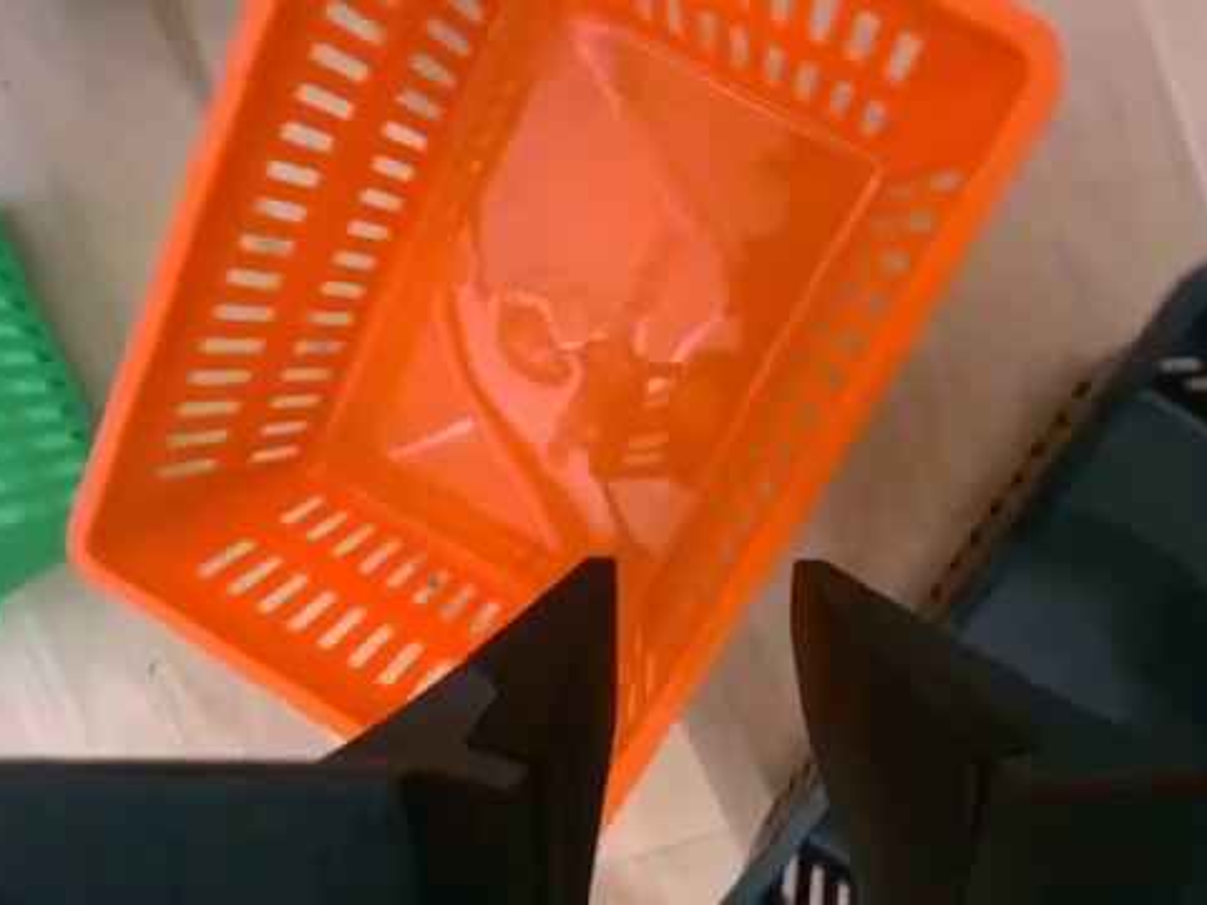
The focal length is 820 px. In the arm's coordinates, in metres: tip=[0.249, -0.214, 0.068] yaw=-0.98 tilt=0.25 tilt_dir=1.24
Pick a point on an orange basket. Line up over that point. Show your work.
Orange basket: pixel (695, 639)
Where the gripper would land: (722, 544)
Gap right in the image: about -0.004 m
Gap up in the image: about -0.015 m
Image right, in the arm's axes = (cos(yaw), sin(yaw)) = (cos(-0.98), sin(-0.98)) = (0.557, -0.830)
Image up, in the arm's axes = (-sin(yaw), cos(yaw)) = (0.830, 0.557)
Move = gap right * image right + gap up * image up = -0.004 * (0.557, -0.830) + (-0.015) * (0.830, 0.557) = (-0.015, -0.005) m
New position = tip + move = (0.249, -0.214) + (-0.015, -0.005) = (0.234, -0.219) m
Distance to move = sqrt((-0.015)^2 + (-0.005)^2) = 0.016 m
Lined up before moving (within 0.02 m)? 0.016 < 0.02, so yes
